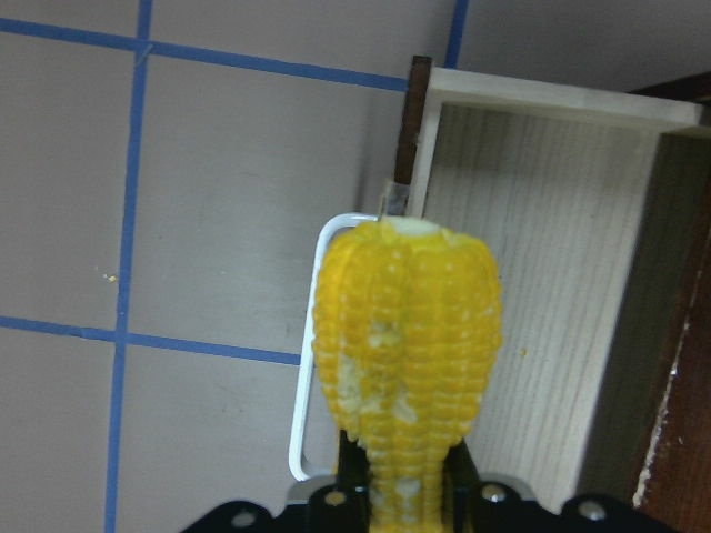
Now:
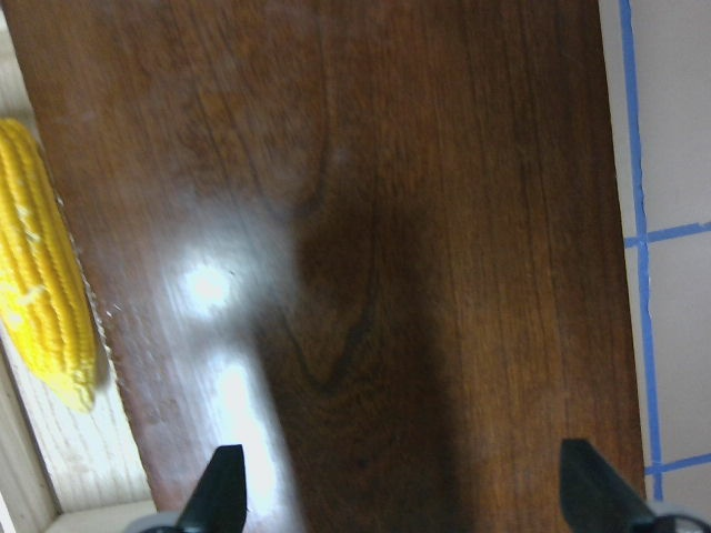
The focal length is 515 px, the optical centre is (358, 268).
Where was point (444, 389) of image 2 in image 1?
out of view
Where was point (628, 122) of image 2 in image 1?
out of view
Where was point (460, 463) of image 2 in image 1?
out of view
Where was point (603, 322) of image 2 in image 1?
out of view
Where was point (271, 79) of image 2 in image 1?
out of view
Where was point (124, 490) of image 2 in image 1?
out of view
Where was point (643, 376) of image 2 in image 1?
out of view
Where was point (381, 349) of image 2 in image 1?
out of view
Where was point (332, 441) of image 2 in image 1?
out of view
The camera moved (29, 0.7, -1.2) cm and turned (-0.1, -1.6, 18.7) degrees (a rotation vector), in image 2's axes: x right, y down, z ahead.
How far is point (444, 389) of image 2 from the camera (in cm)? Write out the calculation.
Match in image 1: out of view, so can't triangulate
Depth ≈ 26.5 cm
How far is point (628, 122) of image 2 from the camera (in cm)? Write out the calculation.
Match in image 1: out of view, so can't triangulate
Depth ≈ 45.3 cm
